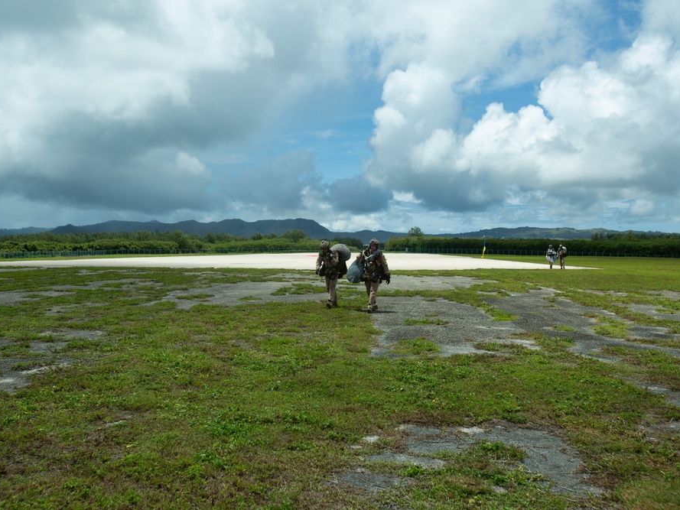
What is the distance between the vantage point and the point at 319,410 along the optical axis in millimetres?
7446

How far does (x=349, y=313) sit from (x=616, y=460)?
39.7 feet

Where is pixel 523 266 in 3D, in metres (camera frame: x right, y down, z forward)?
(21.98, 1.40, 60.14)

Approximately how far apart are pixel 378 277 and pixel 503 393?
9946mm

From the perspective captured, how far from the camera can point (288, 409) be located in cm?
742

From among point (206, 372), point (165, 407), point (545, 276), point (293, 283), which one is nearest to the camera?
point (165, 407)

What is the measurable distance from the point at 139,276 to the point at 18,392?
3010cm

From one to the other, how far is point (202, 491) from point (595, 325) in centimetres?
1471

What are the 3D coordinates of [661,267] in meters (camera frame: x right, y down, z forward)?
(41.32, 1.60, 65.11)

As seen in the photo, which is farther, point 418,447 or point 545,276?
point 545,276

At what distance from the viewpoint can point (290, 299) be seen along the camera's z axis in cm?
2200

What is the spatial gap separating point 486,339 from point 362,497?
9.23 meters

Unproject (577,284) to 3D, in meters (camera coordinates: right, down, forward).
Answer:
(15.59, 1.92, 33.02)

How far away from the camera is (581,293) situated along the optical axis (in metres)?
26.8

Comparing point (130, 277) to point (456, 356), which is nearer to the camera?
point (456, 356)

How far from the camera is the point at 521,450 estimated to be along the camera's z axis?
20.4ft

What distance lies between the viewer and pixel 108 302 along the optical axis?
20417mm

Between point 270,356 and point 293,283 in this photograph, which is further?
point 293,283

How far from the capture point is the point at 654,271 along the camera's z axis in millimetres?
52139

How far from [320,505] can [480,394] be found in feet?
14.7

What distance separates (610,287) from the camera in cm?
3015

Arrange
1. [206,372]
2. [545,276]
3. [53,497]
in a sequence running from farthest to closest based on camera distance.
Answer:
[545,276]
[206,372]
[53,497]

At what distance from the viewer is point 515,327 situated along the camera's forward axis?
15.5 meters
